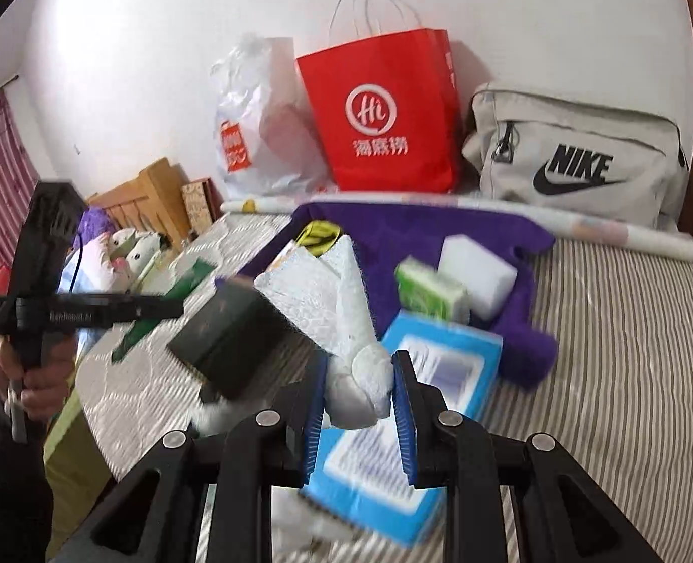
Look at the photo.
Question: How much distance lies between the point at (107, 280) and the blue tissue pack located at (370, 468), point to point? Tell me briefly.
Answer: roughly 122.4 cm

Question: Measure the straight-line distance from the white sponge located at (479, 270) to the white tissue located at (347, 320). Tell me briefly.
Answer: 19.1 cm or so.

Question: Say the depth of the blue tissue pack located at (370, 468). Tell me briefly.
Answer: Approximately 16.0 cm.

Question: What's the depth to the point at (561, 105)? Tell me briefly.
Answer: Roughly 28.8 cm.

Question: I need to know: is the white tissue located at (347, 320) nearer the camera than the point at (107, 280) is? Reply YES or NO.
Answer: YES.

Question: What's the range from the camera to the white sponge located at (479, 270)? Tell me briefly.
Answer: The white sponge located at (479, 270) sits about 26.7 cm away.

